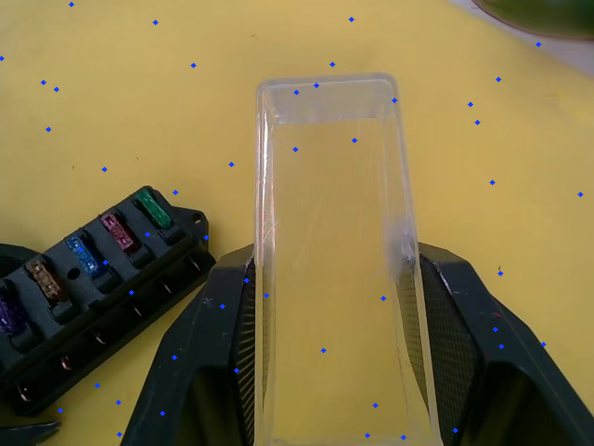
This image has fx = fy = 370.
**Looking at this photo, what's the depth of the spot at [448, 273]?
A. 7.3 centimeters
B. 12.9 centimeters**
A

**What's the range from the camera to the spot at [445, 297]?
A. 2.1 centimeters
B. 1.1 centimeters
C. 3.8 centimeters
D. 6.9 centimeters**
D

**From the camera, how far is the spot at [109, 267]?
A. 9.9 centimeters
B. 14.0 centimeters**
B

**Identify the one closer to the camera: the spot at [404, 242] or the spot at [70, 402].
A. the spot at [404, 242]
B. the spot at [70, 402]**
A

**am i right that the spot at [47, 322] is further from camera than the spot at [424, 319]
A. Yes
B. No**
A

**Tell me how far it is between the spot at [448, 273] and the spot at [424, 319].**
1.2 centimeters

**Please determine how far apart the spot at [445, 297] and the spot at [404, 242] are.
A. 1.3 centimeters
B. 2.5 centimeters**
B

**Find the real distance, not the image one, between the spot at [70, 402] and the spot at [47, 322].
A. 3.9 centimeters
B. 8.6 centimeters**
A

